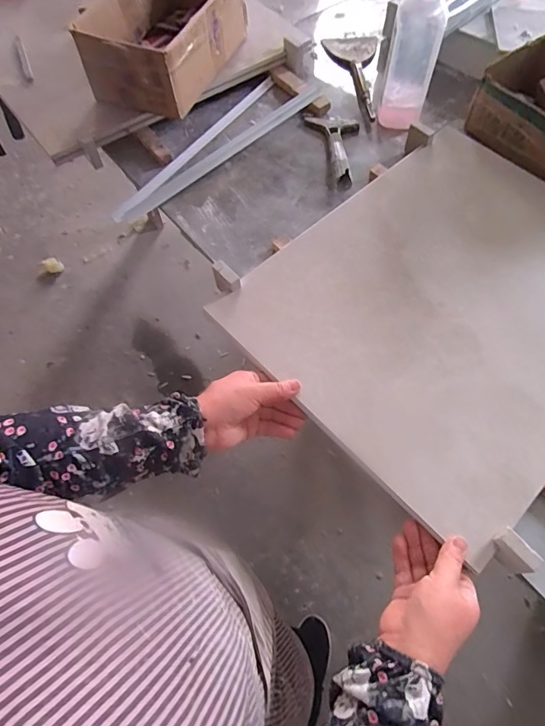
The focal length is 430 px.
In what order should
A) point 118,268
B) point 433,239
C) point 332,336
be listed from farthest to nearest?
point 118,268, point 433,239, point 332,336

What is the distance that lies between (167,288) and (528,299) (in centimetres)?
128.7

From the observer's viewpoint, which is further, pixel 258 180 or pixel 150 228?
pixel 150 228

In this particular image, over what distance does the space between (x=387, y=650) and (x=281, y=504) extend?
3.272 feet

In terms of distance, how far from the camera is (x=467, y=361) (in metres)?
0.523

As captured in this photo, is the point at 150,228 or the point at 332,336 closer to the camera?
the point at 332,336

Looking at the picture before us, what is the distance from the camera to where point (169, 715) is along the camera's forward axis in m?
0.237

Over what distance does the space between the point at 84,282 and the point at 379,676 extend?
5.262 ft

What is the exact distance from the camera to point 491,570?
3.854 feet

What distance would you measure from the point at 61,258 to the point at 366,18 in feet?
4.275

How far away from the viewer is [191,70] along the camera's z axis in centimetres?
67.5

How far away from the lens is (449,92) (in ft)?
2.599

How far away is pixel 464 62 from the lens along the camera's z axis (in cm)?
79.5

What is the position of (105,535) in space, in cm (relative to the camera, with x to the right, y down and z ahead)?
(-11.6, 12.1, 31.4)

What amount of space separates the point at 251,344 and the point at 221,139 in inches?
16.21

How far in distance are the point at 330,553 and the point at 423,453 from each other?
909 mm

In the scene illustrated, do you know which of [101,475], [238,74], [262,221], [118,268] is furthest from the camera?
[118,268]

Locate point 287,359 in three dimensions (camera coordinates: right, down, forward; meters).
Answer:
(0.020, -0.006, 0.527)

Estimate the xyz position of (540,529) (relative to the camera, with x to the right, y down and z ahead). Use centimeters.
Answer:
(29.6, 18.2, 46.4)

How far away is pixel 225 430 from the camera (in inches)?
18.68

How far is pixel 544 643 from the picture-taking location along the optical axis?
113.5 cm

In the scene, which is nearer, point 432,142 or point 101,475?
point 101,475

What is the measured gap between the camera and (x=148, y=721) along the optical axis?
226 millimetres
